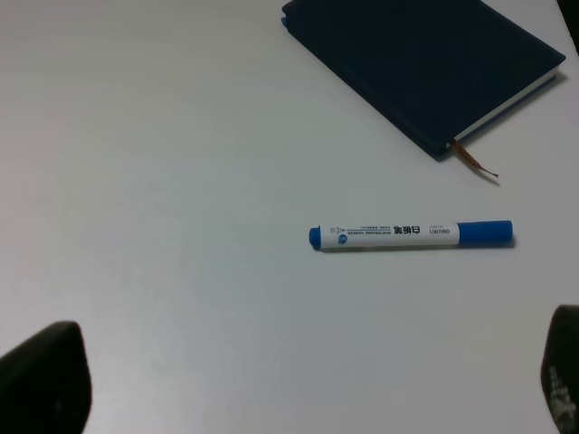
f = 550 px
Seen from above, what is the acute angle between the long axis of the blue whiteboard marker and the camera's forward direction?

Approximately 87 deg.

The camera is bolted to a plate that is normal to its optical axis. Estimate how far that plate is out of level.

Approximately 34 deg.

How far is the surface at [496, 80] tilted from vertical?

Approximately 88 deg.

